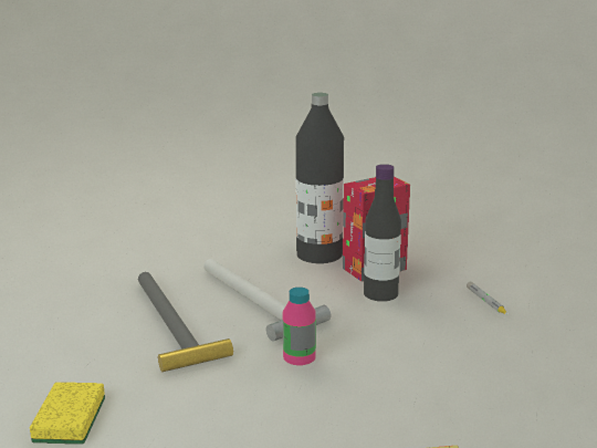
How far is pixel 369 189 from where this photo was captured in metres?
1.508

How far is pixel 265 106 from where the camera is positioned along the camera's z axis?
8.811 feet

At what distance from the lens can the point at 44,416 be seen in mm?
1134

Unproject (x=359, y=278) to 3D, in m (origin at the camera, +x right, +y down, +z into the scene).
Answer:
(0.110, 0.097, 1.554)

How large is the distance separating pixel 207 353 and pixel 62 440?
257 millimetres

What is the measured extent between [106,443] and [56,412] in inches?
3.23

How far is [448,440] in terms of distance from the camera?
1.124 m

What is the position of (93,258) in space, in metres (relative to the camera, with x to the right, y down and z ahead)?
(-0.392, 0.065, 1.653)

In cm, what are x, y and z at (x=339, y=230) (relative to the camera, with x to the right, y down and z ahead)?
(7.7, 1.2, 162.1)

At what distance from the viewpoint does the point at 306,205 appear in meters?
1.587

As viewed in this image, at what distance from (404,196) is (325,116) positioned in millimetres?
198

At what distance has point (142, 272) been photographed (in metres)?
1.535

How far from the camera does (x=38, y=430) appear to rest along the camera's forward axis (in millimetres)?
1114

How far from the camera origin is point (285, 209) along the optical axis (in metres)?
1.881

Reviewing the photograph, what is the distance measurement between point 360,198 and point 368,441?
0.497 meters

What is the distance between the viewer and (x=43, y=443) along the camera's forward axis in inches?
44.11
